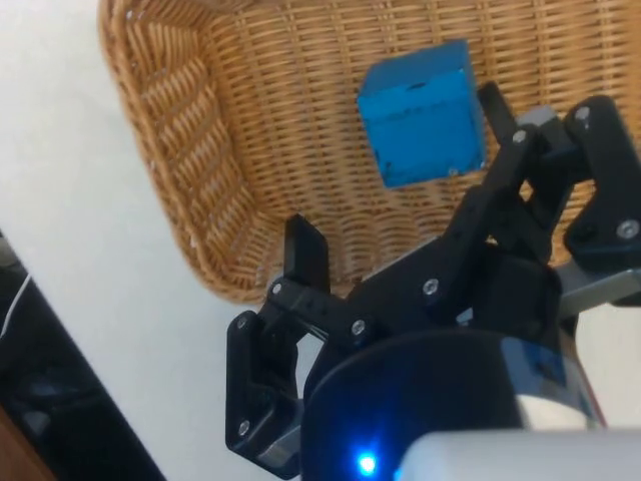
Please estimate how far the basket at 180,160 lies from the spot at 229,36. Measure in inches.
2.9 inches

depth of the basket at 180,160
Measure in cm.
34.0 centimeters

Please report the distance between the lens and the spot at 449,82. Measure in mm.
276 millimeters

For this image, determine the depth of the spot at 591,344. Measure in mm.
411 millimeters

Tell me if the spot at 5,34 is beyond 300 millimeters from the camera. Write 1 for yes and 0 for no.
1

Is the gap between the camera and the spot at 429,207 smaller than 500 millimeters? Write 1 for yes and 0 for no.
1

